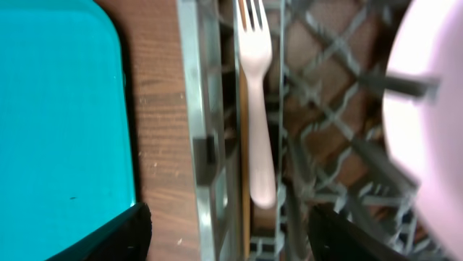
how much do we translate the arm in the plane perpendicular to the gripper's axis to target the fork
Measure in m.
0.018m to the right, 0.058m up
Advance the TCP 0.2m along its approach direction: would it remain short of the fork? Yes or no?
no
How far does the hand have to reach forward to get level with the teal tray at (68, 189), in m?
around 0.155m
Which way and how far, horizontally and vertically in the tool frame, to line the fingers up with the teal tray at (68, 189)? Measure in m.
0.198m to the left, 0.113m down
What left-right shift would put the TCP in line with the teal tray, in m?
0.198m to the left
